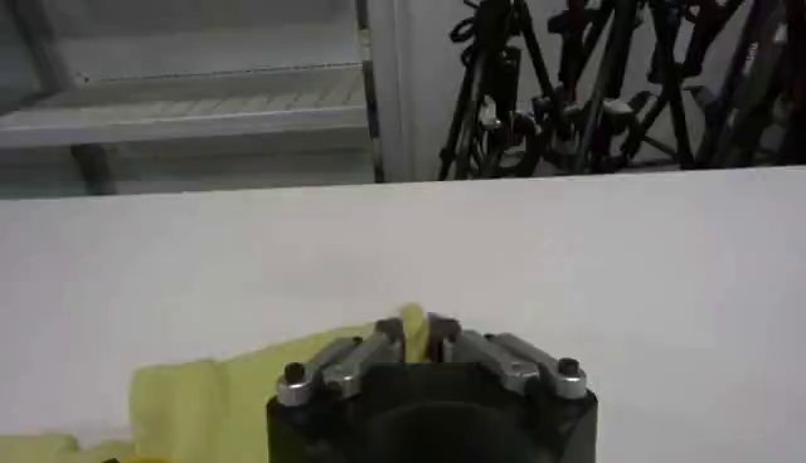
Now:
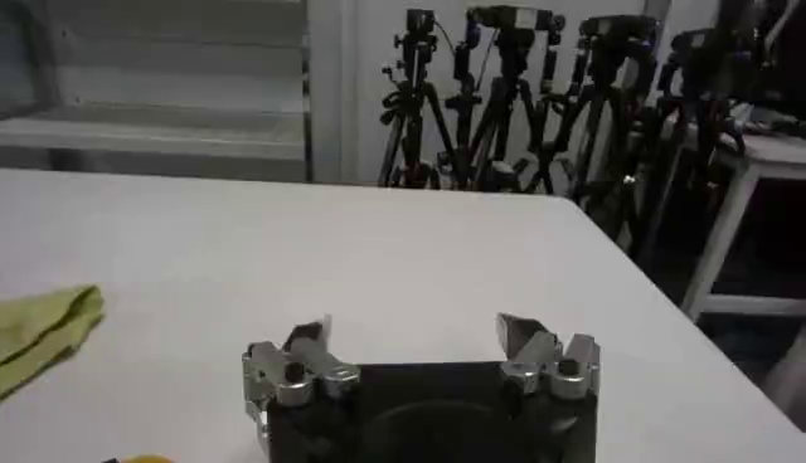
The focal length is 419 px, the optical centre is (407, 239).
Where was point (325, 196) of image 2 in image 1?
[448, 205]
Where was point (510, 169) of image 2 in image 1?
[627, 107]
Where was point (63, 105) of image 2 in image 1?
[70, 87]
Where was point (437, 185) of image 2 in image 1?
[533, 145]
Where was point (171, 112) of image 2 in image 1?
[194, 81]
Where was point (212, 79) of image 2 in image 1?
[235, 34]
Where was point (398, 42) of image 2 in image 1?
out of view
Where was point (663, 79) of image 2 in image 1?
out of view
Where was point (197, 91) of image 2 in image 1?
[220, 51]
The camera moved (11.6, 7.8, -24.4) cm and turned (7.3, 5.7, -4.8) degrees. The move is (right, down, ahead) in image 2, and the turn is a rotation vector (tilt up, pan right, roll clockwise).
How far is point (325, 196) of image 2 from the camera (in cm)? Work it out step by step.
In image 1: (448, 205)
Lens distortion: small
Corrected for the turn = (448, 205) rotated by (-7.3, -5.7, 4.8) degrees = (407, 260)
Disparity in x = 407 - 325 = 82 px
Pixels from centre = 407 - 407 = 0 px
Depth = (focal length * move right - pixels from centre * move ahead) / disparity = (419 * 11.6 - 0 * (-24.4)) / 82 = (4860.4 - 0) / 82 = 4860.4 / 82 = 59.3 cm
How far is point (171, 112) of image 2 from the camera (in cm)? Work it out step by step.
In image 1: (194, 81)
Lens distortion: small
Corrected for the turn = (194, 81) rotated by (-7.3, -5.7, 4.8) degrees = (162, 114)
Disparity in x = 162 - 171 = -9 px, too small to triangulate
Depth: about 130.0 cm
